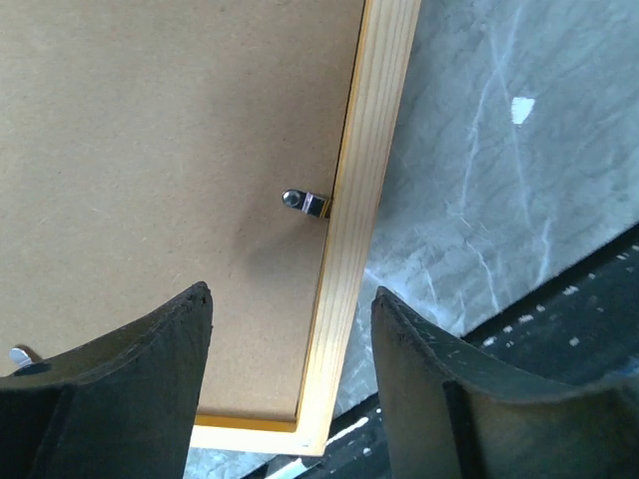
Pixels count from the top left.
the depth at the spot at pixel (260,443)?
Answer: Close to 7.9 in.
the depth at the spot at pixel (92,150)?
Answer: Close to 5.8 in.
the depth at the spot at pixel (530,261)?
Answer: Close to 7.3 in.
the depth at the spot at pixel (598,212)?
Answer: Close to 7.0 in.
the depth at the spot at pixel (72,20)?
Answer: Close to 5.1 in.
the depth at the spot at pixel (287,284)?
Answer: Close to 6.9 in.
